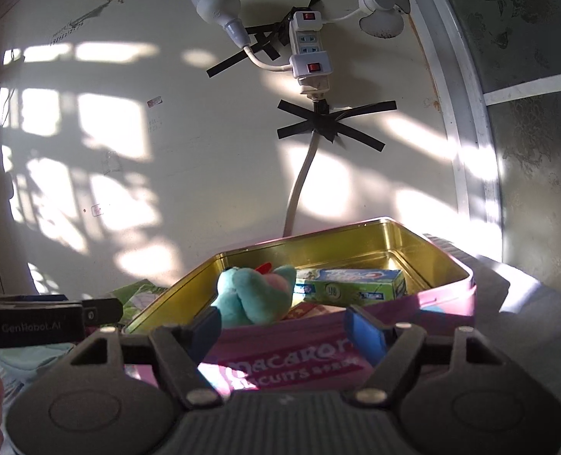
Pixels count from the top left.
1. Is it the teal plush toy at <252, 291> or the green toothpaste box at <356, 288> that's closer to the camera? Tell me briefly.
I'd say the teal plush toy.
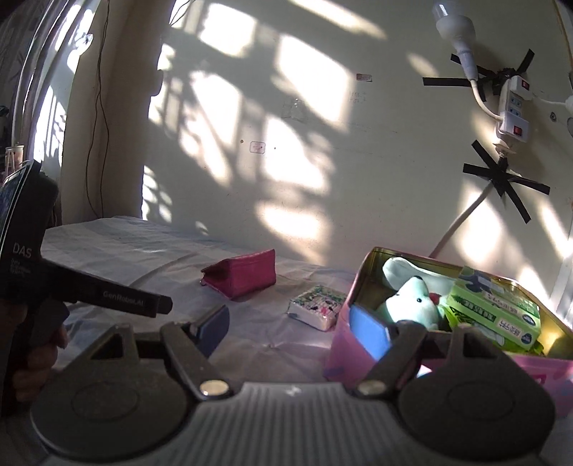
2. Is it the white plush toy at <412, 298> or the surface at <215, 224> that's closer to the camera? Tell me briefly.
I'd say the white plush toy at <412, 298>.
